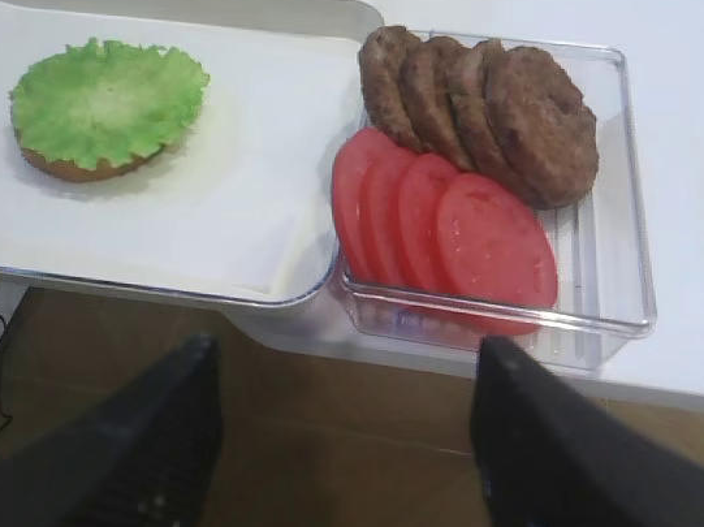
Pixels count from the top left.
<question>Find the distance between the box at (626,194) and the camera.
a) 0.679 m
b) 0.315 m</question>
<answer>b)</answer>
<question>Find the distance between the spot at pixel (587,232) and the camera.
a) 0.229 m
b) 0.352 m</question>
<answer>b)</answer>
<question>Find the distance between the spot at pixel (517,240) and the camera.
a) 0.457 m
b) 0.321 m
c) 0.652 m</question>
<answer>b)</answer>
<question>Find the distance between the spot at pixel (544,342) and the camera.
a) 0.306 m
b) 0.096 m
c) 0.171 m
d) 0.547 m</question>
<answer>a)</answer>
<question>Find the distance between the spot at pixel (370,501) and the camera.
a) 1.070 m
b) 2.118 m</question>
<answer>a)</answer>
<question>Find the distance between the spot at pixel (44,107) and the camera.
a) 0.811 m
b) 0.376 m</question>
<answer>b)</answer>
